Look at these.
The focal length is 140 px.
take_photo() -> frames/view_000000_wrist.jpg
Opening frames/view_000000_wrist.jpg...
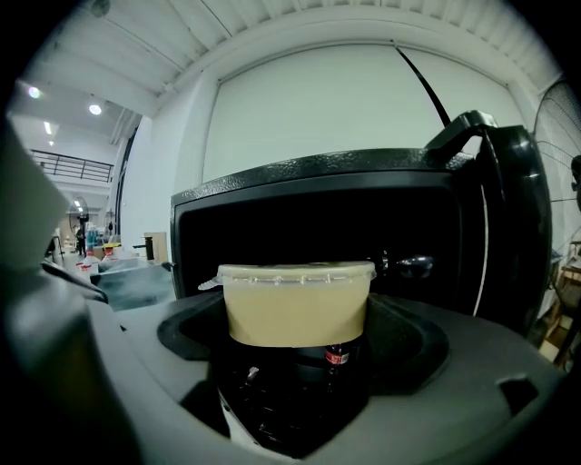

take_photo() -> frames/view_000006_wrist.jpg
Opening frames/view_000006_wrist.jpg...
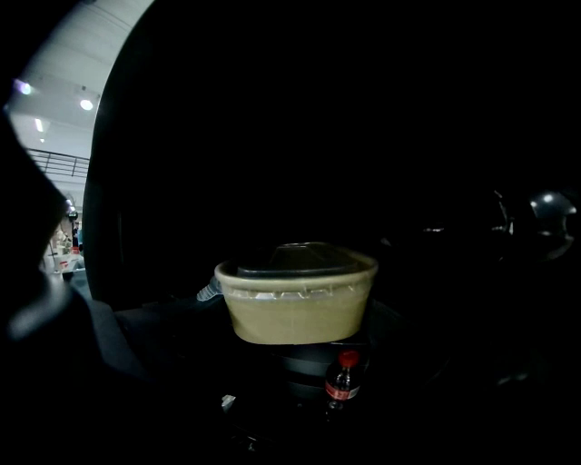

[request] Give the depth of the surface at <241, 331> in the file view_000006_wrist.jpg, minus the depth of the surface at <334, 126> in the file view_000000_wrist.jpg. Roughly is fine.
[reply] -56 cm
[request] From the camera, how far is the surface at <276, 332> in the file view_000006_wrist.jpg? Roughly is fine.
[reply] 6 cm
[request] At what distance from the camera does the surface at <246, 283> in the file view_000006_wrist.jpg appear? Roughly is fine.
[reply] 6 cm
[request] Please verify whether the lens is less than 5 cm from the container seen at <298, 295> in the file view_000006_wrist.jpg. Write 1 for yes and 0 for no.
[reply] 0
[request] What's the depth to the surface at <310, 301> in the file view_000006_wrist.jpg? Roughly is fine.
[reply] 7 cm
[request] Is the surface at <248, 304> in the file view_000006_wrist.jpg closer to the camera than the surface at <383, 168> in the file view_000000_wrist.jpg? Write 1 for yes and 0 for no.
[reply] 1
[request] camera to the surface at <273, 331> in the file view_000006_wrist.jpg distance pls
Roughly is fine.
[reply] 7 cm
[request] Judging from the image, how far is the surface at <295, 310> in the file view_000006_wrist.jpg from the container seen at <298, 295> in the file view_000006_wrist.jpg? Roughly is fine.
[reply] 1 cm
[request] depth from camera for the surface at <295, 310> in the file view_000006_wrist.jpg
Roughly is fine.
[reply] 7 cm
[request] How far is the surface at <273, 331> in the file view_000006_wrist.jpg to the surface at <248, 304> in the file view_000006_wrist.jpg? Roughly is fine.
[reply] 2 cm
